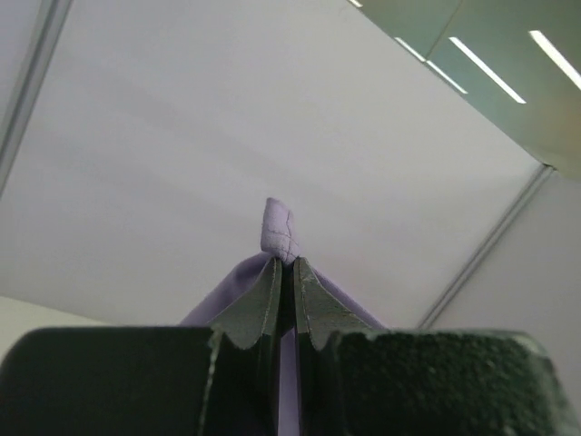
Looking at point <506, 48> and point <229, 123>, the one further back is point <506, 48>.
Relative to the camera, point <348, 280> sits at a depth of 1.019 meters.
The camera depth at point <505, 281> is 1.036 meters.
Relative to the camera, point <130, 290> sits at a depth of 0.872 meters.
